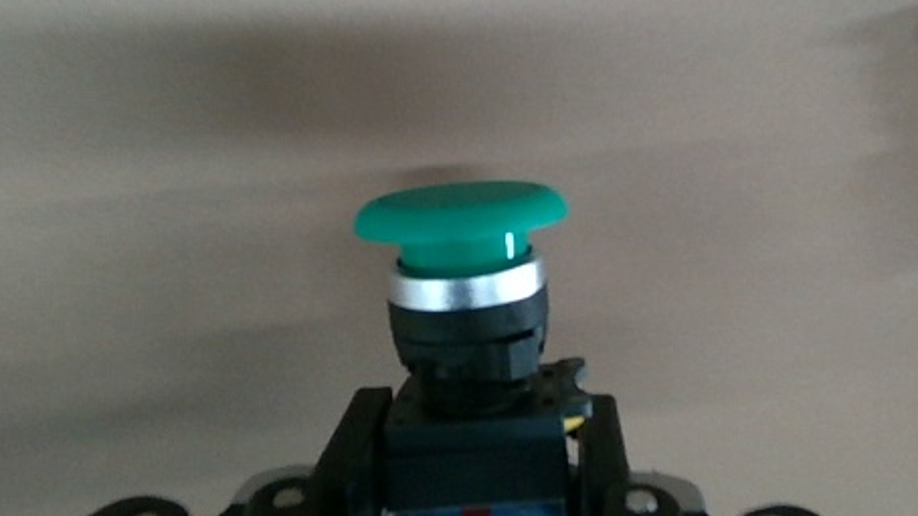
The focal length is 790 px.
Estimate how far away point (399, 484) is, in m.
0.135
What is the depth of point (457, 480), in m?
0.135
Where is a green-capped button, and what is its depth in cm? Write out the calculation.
Pixel: (462, 227)
Opposite edges: (359, 235), (553, 224)
Size in pixels = √((553 - 359)² + (235 - 224)²) = 194 px
Actual size ≈ 3.5 cm
Distance from the camera = focal length · actual size / size in pixels = 790 · 3.5 / 194 = 14.3 cm
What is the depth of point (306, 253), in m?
0.197
